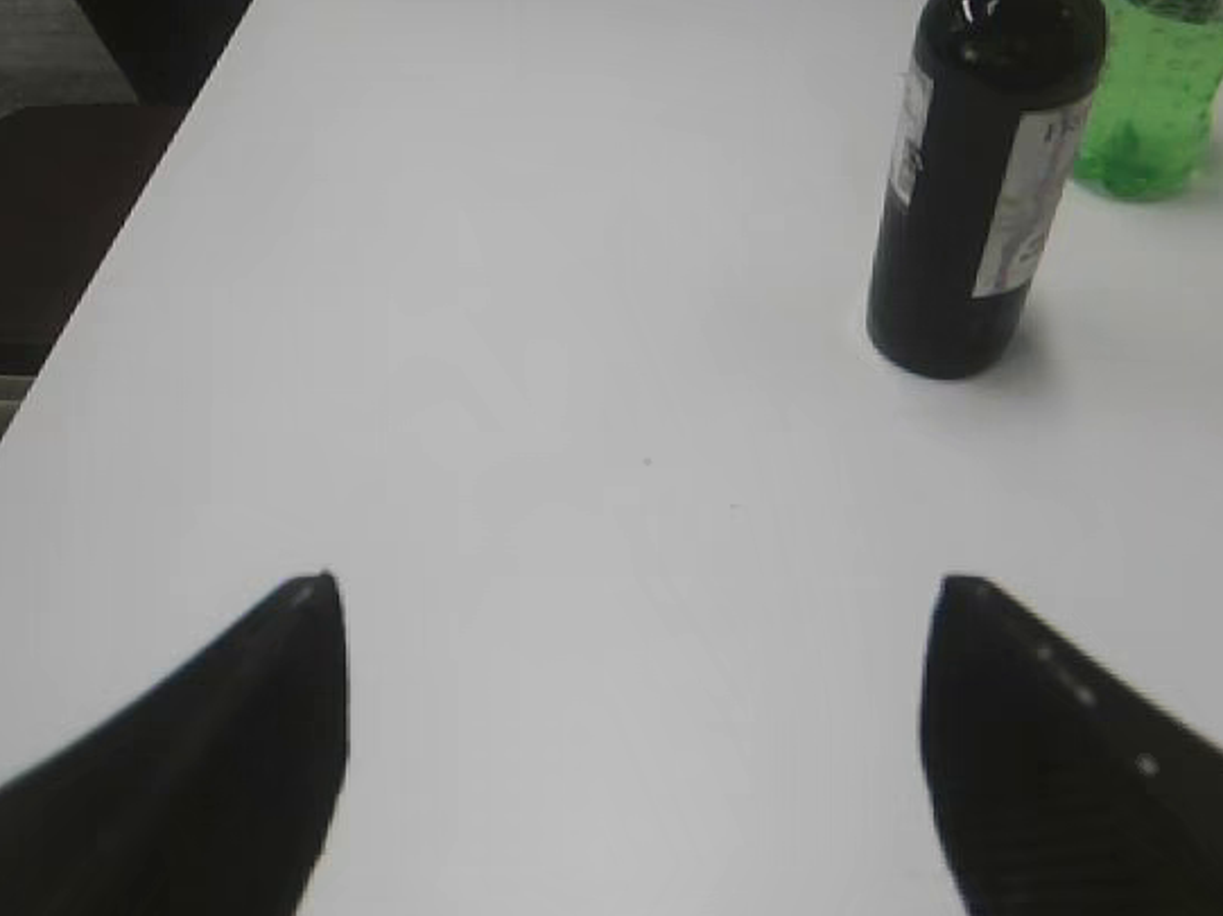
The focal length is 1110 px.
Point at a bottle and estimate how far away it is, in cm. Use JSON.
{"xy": [1007, 55], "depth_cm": 33.3}
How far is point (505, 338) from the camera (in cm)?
45.6
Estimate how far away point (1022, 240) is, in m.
0.379
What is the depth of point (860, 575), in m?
0.374
